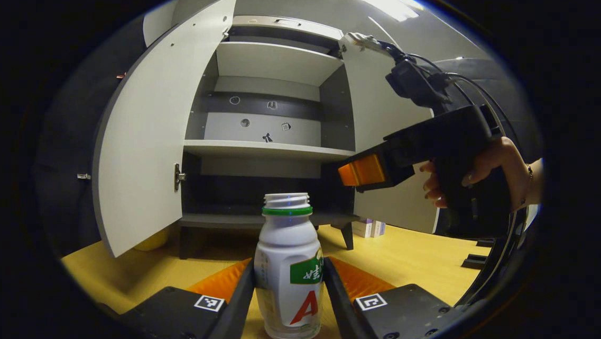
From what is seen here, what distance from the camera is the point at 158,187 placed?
0.212 metres

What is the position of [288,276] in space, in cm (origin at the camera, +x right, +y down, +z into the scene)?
(-0.7, 8.4, 9.5)

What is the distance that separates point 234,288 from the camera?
78mm

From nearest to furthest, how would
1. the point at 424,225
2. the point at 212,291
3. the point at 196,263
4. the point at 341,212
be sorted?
the point at 212,291 → the point at 424,225 → the point at 196,263 → the point at 341,212

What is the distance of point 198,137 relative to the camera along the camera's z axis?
49.9cm

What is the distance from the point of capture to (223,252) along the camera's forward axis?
1.347ft

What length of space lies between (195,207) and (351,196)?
19.57 inches

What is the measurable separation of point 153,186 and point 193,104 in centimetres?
30.5

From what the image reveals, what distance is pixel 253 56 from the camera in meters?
0.519

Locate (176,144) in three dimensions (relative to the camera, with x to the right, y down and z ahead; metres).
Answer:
(-0.260, -0.064, 0.285)

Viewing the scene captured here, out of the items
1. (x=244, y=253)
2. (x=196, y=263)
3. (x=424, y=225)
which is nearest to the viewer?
(x=424, y=225)

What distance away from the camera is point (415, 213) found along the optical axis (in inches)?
11.36

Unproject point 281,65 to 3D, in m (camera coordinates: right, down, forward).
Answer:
(-0.071, -0.506, 0.598)

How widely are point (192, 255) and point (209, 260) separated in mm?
67

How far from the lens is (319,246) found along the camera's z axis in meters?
0.114

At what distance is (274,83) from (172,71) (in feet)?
1.896

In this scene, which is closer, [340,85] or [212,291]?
[212,291]

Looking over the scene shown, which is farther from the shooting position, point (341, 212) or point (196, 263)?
point (341, 212)

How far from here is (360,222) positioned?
2.068ft

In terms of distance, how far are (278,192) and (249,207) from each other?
140 millimetres

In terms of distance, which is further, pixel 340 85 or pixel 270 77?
pixel 270 77

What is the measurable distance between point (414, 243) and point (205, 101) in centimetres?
99.3

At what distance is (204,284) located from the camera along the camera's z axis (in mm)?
75
